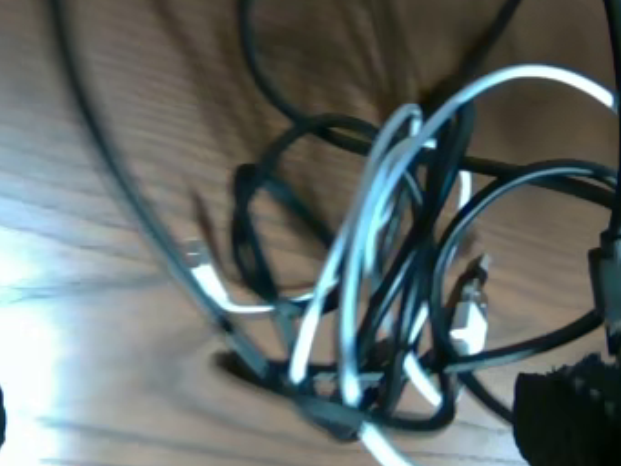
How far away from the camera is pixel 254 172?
0.774 ft

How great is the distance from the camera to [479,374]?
32.9 centimetres

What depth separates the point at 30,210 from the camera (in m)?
0.203

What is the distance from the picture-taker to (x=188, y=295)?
24.0cm

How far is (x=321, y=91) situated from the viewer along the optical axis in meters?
0.238

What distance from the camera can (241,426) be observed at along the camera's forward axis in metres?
0.272

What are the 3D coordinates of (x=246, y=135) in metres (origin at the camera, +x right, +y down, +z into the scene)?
(-0.025, -0.038, 0.230)

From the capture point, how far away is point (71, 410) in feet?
0.765

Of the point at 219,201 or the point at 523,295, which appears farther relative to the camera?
the point at 523,295

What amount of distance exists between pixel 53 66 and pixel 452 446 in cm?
27.9

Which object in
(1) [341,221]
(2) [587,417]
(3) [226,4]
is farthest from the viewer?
(1) [341,221]

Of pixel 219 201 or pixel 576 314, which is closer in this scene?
pixel 219 201

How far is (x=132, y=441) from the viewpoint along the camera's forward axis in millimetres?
250

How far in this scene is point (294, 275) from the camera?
260 mm

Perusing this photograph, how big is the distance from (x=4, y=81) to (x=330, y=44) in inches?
4.81

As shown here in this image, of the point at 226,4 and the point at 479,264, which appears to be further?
the point at 479,264

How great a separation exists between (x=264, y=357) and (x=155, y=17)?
0.487 ft

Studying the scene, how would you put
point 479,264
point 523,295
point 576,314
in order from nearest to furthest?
point 479,264 → point 523,295 → point 576,314

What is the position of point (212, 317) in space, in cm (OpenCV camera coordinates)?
(-4.2, 3.5, 24.8)

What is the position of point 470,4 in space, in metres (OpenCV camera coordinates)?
(0.069, -0.099, 0.257)

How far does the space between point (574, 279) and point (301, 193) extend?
0.178 metres

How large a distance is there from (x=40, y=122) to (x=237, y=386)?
5.52 inches

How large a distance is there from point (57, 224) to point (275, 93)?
0.316 feet
